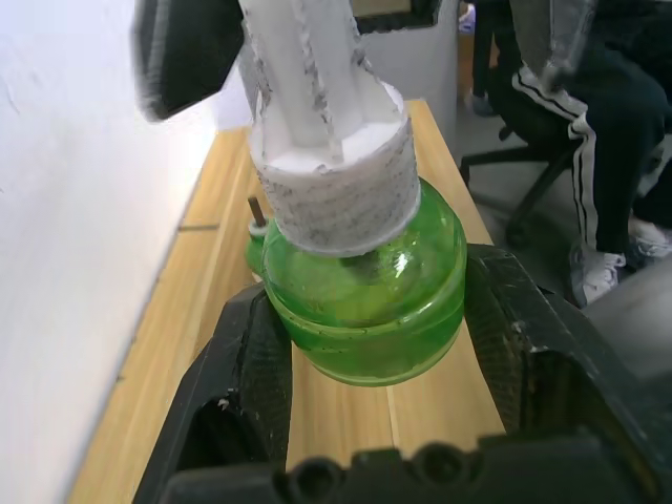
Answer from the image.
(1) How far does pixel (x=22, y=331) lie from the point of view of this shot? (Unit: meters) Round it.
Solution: 0.25
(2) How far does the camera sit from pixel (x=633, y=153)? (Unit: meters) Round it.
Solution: 0.82
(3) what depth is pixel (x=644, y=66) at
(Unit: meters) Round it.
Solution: 0.84
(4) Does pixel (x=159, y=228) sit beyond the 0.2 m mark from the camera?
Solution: yes
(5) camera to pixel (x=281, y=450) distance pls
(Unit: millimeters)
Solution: 75
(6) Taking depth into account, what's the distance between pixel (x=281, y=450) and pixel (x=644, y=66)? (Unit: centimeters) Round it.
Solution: 108
